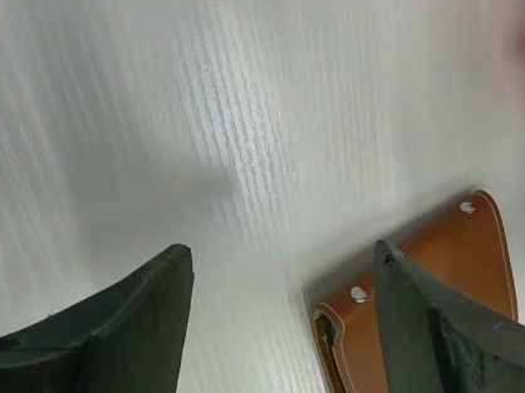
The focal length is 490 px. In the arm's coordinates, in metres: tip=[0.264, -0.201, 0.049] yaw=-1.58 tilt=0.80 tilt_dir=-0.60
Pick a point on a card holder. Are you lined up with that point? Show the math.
Card holder: at (460, 247)
Spot straight below the gripper: (230, 224)
Error right in the image ≈ 0.109 m
Error up in the image ≈ -0.025 m
Image right, in the arm's axes = (cos(yaw), sin(yaw)) = (cos(-1.58), sin(-1.58)) = (-0.009, -1.000)
Image up, in the arm's axes = (-sin(yaw), cos(yaw)) = (1.000, -0.009)
Move = error right × image right + error up × image up = 0.109 × (-0.009, -1.000) + (-0.025) × (1.000, -0.009) = (-0.026, -0.109) m
New position = tip + move = (0.264, -0.201) + (-0.026, -0.109) = (0.238, -0.310) m
Length of the move = √((-0.026)² + (-0.109)²) = 0.112 m
Lined up (within 0.02 m)? 0.112 ≥ 0.02, so no
